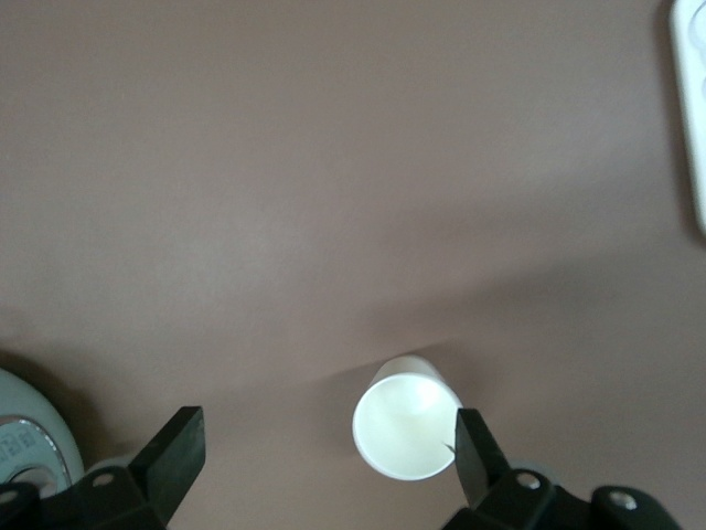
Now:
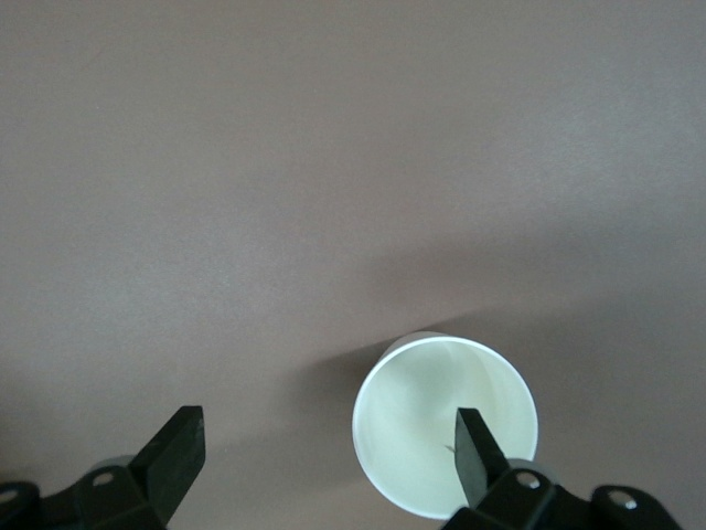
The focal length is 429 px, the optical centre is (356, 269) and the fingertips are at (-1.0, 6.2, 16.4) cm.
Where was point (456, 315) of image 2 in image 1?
[431, 343]
